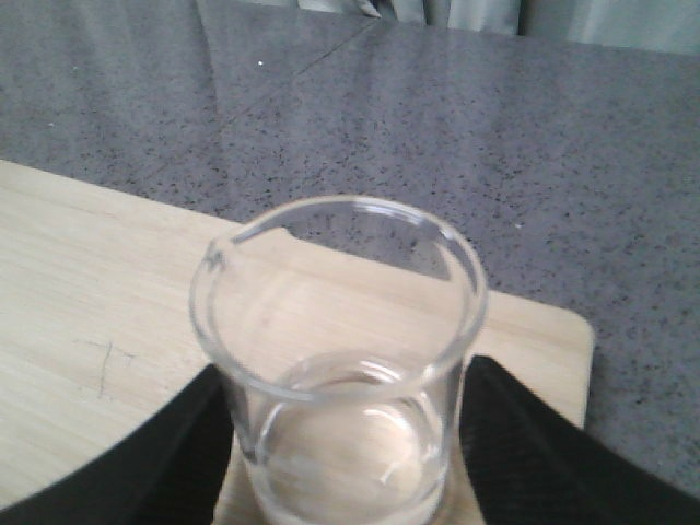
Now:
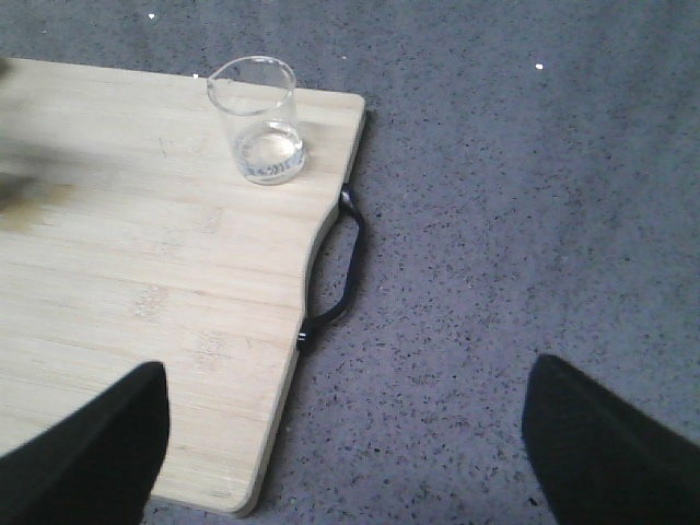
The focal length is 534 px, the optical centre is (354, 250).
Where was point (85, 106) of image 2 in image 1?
[10, 247]
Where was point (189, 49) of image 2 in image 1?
[248, 177]
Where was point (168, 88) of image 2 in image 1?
[180, 235]
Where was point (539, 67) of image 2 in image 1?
out of view
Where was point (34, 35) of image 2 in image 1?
[31, 127]
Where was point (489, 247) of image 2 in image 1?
out of view
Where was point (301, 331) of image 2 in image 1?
out of view
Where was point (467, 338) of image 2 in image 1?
out of view
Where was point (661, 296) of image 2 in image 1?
out of view
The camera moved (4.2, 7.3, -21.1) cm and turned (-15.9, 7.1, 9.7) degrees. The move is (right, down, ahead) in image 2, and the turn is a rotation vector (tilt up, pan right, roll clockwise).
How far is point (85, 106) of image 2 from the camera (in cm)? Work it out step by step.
Match in image 1: (10, 247)
Lens distortion: small
With the camera's turn undone = (10, 247) rotated by (15.9, -7.1, -9.7) degrees = (-112, 161)
Shift in x = -112 - 85 = -197 px
Pixels from centre = -112 - 354 = -466 px
Depth = (focal length * move right - pixels from centre * move ahead) / shift = (534 * 4.2 - (-466) * (-21.1)) / (-197) = (2242.8 - 9832.6) / (-197) = -7589.8 / (-197) = 38.5 cm
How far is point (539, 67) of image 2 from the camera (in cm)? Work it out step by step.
Match in image 1: out of view, so can't triangulate
Estimated depth ≈ 42.1 cm
